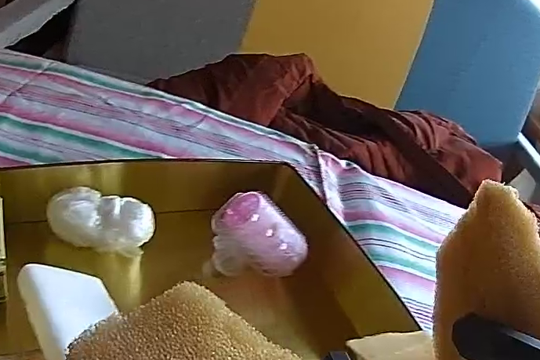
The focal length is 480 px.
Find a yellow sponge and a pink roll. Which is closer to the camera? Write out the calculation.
Yellow sponge: pixel (491, 263), depth ~ 16.2 cm
Pink roll: pixel (252, 230), depth ~ 32.5 cm
Depths: 16.2 < 32.5
Closer: yellow sponge
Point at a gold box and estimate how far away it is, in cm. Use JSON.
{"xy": [335, 298], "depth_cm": 37.1}
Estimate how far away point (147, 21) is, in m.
0.968
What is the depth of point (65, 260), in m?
0.331
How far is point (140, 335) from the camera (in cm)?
9.4
